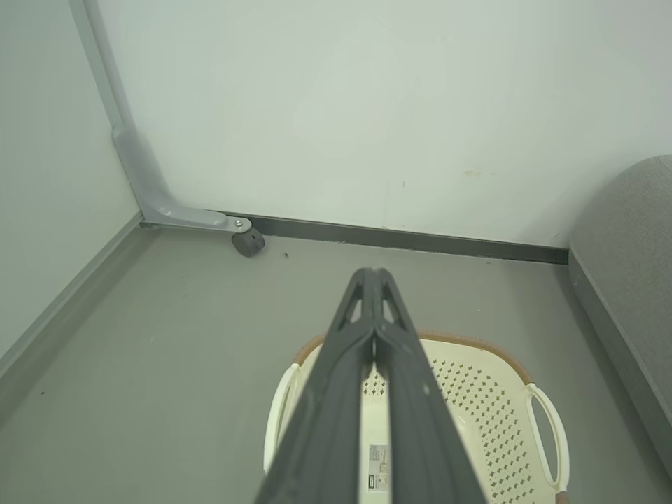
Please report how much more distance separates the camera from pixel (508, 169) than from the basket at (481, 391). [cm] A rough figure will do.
Approximately 17cm.
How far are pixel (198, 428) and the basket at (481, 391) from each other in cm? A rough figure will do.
Approximately 42cm.
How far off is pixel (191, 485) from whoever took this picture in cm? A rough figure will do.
Approximately 44cm.
